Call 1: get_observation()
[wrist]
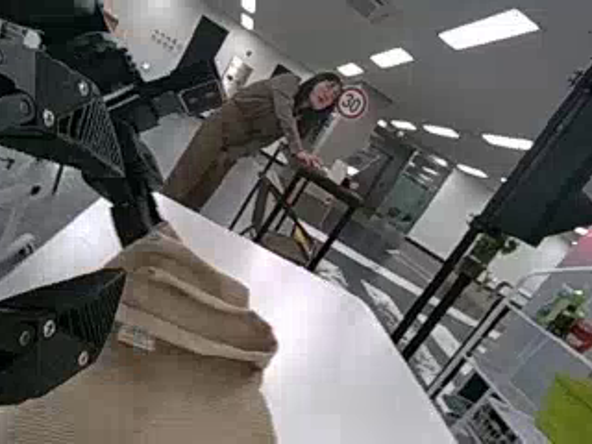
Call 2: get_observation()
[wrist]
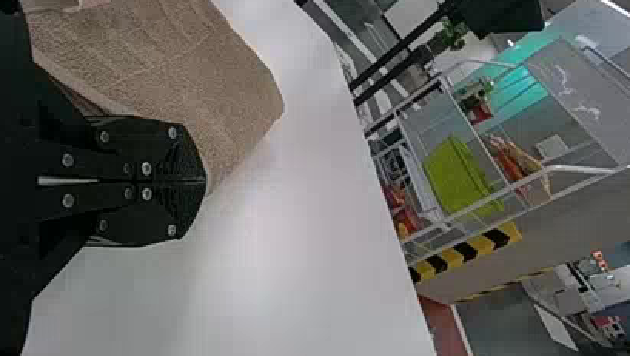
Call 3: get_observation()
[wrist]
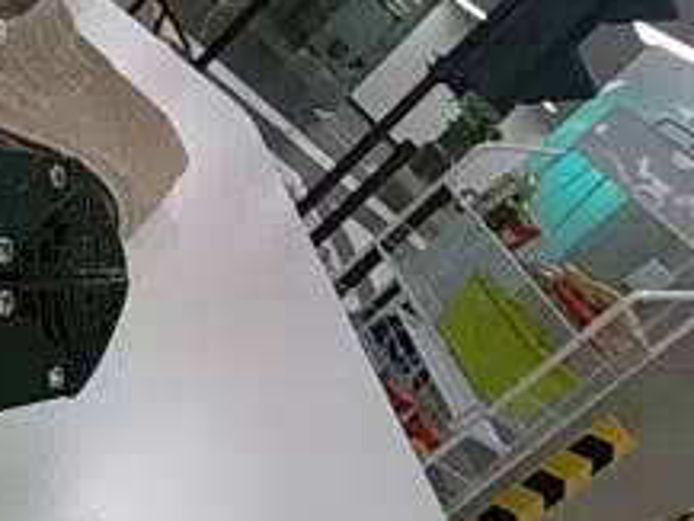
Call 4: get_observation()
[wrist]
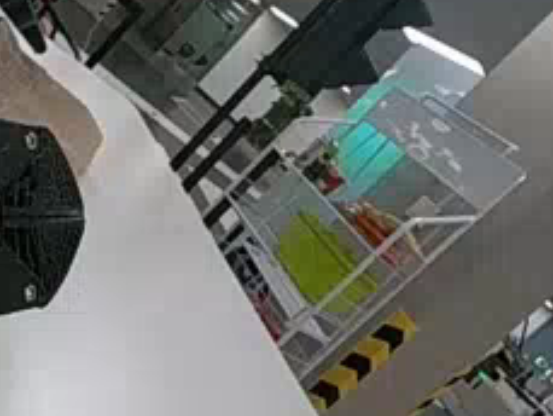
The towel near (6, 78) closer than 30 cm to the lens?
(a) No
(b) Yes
(a) No
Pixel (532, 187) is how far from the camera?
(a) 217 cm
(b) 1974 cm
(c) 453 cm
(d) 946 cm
(a) 217 cm
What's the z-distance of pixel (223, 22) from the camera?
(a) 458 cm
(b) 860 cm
(b) 860 cm
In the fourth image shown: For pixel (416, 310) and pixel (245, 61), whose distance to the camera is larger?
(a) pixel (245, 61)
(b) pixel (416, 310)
(a) pixel (245, 61)
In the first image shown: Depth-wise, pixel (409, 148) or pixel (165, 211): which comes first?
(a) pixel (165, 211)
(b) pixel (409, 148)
(a) pixel (165, 211)
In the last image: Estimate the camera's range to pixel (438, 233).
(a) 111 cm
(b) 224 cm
(b) 224 cm
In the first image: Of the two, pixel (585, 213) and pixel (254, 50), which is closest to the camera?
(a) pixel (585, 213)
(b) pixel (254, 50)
(a) pixel (585, 213)
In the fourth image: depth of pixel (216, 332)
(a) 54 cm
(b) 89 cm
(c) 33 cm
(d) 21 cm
(a) 54 cm
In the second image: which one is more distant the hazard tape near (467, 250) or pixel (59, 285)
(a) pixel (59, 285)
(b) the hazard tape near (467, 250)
(b) the hazard tape near (467, 250)
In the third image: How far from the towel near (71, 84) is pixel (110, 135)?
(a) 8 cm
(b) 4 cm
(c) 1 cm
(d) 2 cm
(b) 4 cm
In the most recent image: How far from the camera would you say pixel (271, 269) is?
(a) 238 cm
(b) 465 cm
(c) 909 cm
(a) 238 cm
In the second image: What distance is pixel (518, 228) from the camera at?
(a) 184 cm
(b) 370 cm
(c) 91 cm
(a) 184 cm
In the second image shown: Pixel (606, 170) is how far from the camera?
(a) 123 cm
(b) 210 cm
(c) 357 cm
(a) 123 cm
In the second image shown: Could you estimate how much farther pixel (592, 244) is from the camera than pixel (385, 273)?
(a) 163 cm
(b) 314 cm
(a) 163 cm
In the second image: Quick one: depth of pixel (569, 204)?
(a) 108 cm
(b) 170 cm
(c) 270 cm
(b) 170 cm
